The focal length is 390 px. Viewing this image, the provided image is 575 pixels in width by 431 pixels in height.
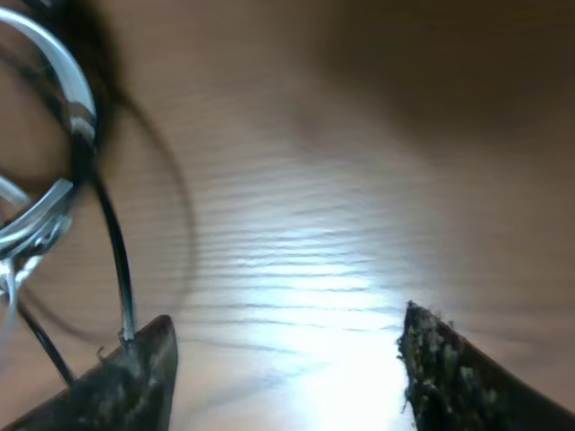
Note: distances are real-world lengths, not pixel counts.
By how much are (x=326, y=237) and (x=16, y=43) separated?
15.2 cm

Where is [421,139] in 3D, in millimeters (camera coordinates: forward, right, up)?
(144, 49, 28)

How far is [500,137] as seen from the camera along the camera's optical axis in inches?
5.51

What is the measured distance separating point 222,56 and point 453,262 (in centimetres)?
12.1

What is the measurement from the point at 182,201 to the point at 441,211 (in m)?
0.106

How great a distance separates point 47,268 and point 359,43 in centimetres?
17.7

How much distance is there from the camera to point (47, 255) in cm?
18.7

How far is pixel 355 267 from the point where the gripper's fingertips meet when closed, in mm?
76

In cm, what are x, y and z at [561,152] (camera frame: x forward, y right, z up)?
(13.8, 9.7, 2.2)

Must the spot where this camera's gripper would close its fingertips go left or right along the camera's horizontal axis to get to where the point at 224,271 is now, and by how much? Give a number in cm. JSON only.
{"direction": "left", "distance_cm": 2.6}

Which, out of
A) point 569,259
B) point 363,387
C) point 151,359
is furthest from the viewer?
point 363,387

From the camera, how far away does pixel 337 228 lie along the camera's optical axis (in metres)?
0.160

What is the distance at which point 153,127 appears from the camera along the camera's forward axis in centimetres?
15.9

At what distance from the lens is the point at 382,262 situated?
16.1 centimetres

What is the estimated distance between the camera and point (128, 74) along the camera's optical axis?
0.154 m

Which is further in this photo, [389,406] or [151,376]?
[389,406]

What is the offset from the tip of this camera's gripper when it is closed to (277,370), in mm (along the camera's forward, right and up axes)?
(90, -3, -40)

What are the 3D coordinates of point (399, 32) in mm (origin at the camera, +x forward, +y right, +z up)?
(135, 39, 64)

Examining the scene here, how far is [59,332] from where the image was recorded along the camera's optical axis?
20.0cm

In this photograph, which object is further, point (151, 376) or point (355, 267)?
point (355, 267)

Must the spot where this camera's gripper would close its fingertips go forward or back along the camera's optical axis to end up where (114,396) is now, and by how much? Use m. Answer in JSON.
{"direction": "back", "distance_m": 0.021}

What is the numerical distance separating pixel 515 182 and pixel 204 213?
0.402 feet

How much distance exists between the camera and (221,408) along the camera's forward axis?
0.198m

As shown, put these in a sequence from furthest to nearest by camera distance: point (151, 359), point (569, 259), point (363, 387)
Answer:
point (363, 387)
point (569, 259)
point (151, 359)

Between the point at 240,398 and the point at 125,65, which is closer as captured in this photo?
the point at 125,65

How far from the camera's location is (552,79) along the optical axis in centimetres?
13.2

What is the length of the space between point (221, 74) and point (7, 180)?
0.115 m
